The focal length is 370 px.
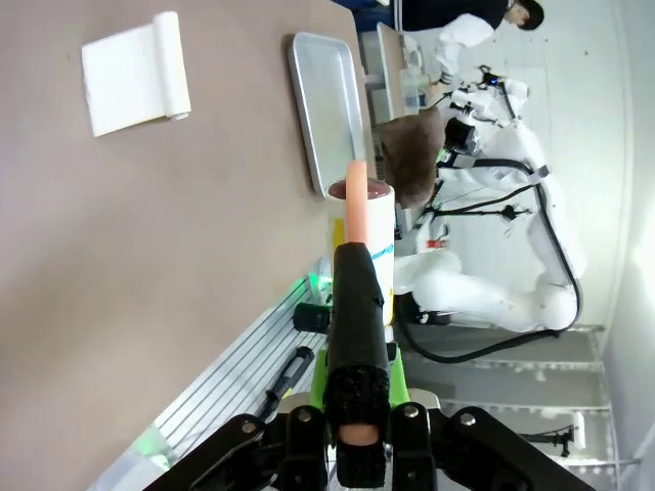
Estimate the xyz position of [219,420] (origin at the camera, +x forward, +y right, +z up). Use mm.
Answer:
(698, -226, -355)

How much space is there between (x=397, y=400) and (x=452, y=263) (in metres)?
0.93

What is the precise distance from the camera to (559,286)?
805mm

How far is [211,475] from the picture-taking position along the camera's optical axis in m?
0.08

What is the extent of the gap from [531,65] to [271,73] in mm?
3303

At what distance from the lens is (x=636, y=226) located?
8.524ft

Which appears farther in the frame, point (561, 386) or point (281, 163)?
point (561, 386)

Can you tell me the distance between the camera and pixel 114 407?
346mm

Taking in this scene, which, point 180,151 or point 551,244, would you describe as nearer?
point 180,151

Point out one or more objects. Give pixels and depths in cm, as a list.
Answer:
- roller [360,220]: 20.4 cm

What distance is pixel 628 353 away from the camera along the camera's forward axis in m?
2.46

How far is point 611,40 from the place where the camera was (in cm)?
230.1

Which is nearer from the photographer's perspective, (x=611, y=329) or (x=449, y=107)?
(x=449, y=107)

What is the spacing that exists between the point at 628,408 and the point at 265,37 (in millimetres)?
3556

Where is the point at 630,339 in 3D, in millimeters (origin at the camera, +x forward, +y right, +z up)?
(2478, 2736, -794)

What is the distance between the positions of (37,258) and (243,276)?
0.33 meters

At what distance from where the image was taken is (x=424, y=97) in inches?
82.57

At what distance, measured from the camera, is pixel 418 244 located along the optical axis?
2.18m
